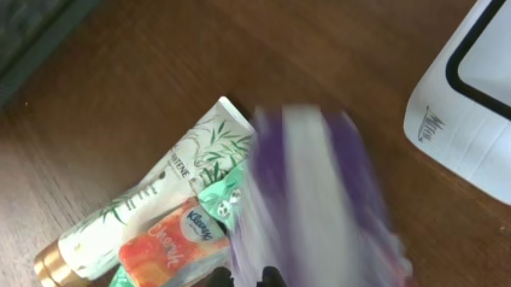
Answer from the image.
The shampoo tube @ (x=210, y=151) and the orange tissue pack @ (x=177, y=252): distance?

0.084m

Can I get the width of the orange tissue pack?

0.072m

Tell me the distance from the viewpoint to the shampoo tube.

0.320m

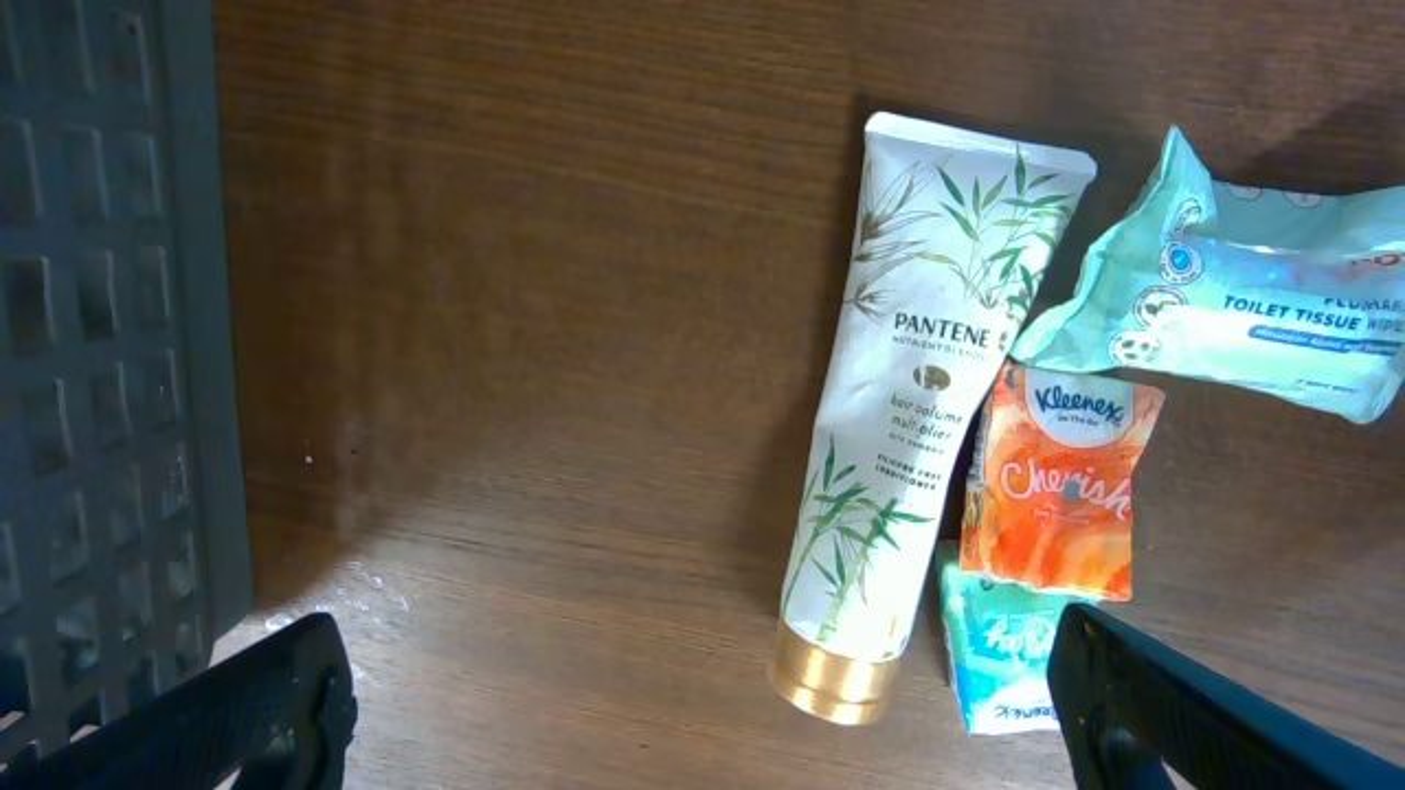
The orange tissue pack @ (x=1065, y=420) and the Pantene tube @ (x=969, y=198): distance?

0.081m

Tell me the distance from the viewpoint to the orange tissue pack.

0.239m

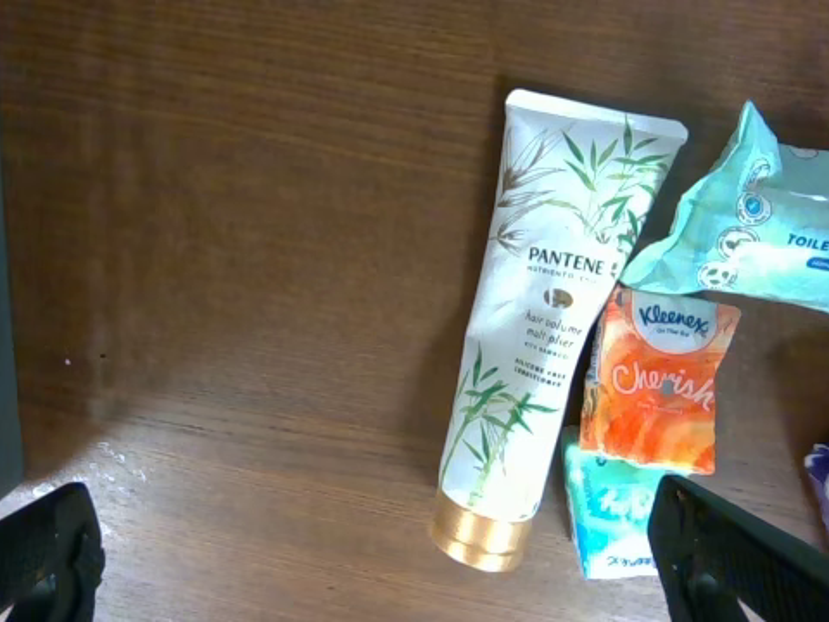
The thin green packet @ (x=800, y=227) and the orange tissue pack @ (x=665, y=334): distance?

0.063m

Tell me the distance from the viewpoint to the orange tissue pack.

0.239m

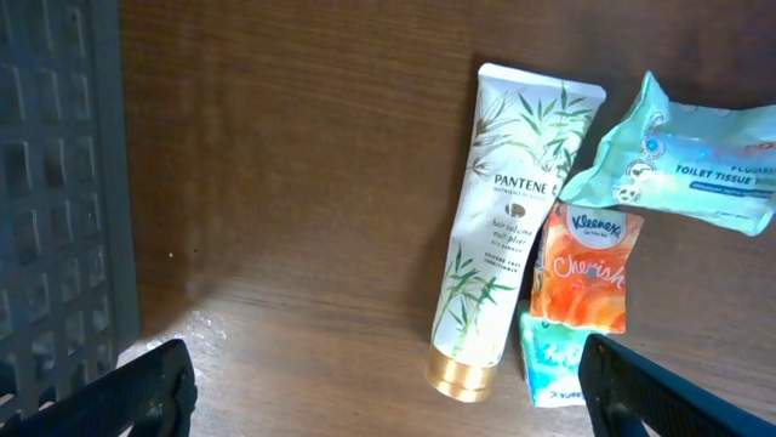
The Pantene tube @ (x=537, y=108) and the thin green packet @ (x=685, y=158): distance?

0.082m

Tell me the distance from the viewpoint to the orange tissue pack.

0.238m

